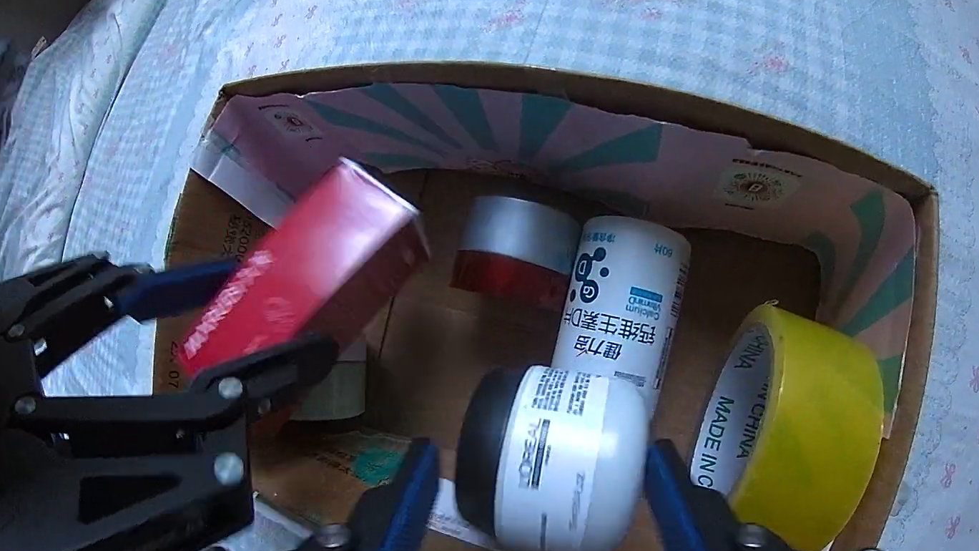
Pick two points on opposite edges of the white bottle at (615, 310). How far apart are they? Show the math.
Actual span ~ 4.5 cm
Opposite edges: (566, 299), (675, 325)
Span in the image = sqrt((675 - 566)**2 + (325 - 299)**2) = 112 px
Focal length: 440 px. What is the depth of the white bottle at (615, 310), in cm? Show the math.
Distance from the camera = focal length * actual span / span in the image = 440 * 4.5 / 112 = 17.7 cm
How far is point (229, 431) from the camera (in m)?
0.084
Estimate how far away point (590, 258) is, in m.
0.174
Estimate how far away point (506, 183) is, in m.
0.218
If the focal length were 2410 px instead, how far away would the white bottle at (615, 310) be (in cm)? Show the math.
Distance from the camera = focal length * actual span / span in the image = 2410 * 4.5 / 112 = 96.8 cm
